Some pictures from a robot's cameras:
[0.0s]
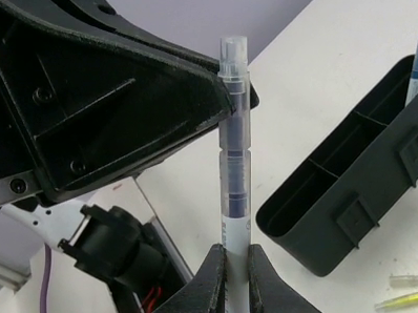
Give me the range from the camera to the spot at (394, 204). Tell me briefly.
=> Maybe 435 mm.
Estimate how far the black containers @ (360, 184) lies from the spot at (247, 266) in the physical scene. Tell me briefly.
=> Approximately 291 mm.
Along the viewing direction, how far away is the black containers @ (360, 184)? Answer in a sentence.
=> The camera is 392 mm from the black containers @ (360, 184).
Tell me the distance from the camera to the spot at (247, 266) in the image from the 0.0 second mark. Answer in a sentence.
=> The depth is 135 mm.
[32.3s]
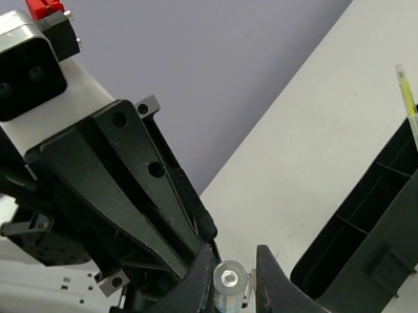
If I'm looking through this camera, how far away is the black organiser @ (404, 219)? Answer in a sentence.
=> It's roughly 385 mm from the lens.
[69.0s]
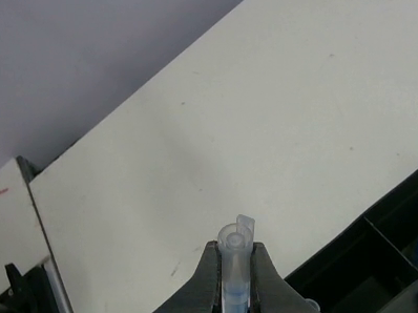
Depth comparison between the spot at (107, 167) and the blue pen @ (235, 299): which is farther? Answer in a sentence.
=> The spot at (107, 167) is the farther one.
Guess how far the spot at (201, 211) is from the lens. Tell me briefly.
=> Close to 425 mm.
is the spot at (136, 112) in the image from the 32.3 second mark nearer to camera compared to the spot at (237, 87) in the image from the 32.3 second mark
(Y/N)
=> Y.
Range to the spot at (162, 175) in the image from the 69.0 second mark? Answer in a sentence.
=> It's about 477 mm away.
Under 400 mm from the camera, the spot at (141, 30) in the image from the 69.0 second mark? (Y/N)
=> N.
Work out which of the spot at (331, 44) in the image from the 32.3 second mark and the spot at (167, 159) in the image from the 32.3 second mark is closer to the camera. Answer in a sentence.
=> The closer one is the spot at (167, 159) in the image from the 32.3 second mark.
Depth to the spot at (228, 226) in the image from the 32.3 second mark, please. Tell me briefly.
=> About 687 mm.
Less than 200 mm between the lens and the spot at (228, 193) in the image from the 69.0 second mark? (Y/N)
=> N.
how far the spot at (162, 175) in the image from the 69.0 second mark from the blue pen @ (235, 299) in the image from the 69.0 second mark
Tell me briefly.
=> Roughly 360 mm in a straight line.
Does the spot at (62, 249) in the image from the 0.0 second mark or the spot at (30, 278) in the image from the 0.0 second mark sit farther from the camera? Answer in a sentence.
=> That would be the spot at (30, 278) in the image from the 0.0 second mark.
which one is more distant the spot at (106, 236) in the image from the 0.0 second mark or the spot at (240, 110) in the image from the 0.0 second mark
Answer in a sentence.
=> The spot at (106, 236) in the image from the 0.0 second mark is more distant.
